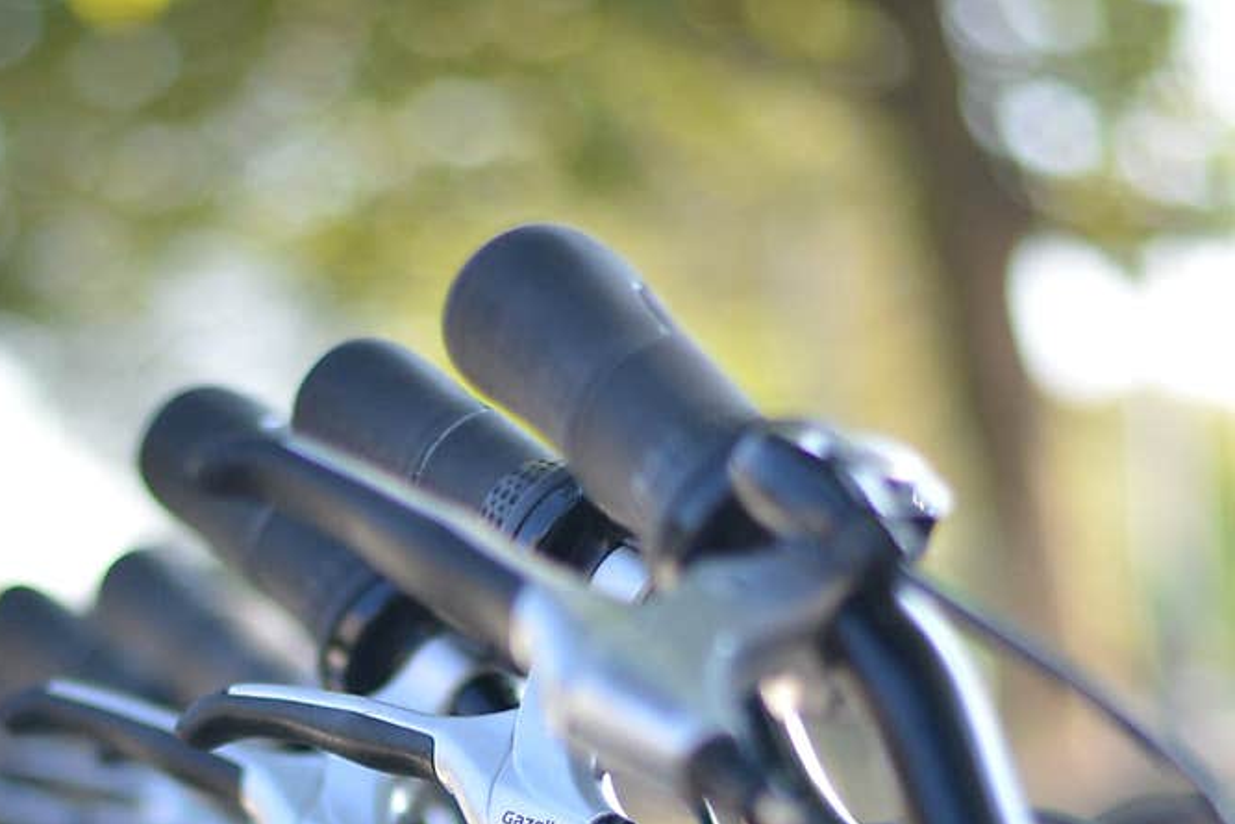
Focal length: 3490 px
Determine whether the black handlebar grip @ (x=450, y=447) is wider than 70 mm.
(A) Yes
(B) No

(B) No

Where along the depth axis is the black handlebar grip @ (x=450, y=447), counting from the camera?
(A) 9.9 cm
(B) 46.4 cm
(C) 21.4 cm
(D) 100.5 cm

(D) 100.5 cm

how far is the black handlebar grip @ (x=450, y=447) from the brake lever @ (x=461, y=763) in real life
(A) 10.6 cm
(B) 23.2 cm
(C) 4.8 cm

(A) 10.6 cm

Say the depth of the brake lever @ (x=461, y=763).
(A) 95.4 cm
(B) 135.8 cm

(A) 95.4 cm

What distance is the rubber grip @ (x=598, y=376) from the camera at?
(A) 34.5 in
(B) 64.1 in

(A) 34.5 in

